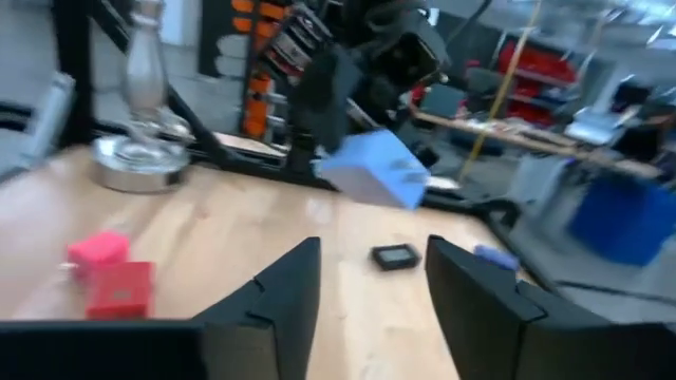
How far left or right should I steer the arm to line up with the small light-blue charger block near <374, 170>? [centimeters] About 1.0 centimeters right, I think.
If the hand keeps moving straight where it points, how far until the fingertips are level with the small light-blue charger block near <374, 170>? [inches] The small light-blue charger block near <374, 170> is 3.9 inches ahead.
